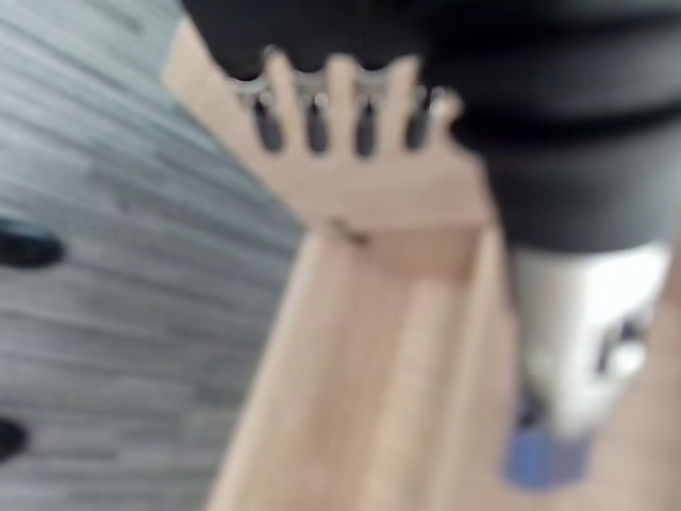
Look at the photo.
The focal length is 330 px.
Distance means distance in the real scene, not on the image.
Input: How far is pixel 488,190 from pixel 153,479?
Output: Somewhere around 91.8cm.
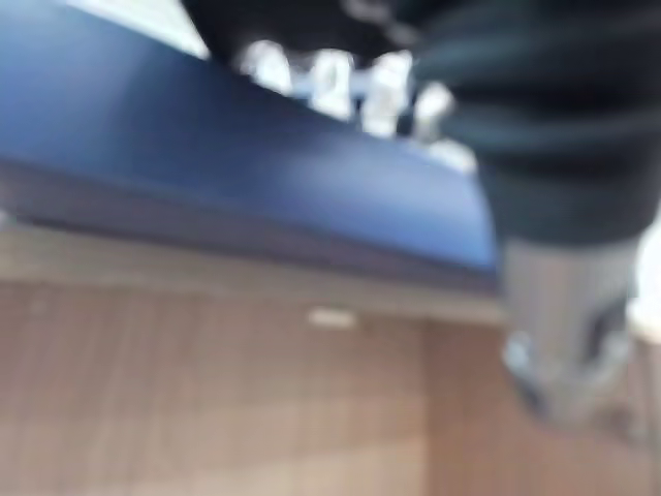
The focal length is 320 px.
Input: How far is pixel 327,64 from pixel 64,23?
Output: Somewhere around 7.2cm.
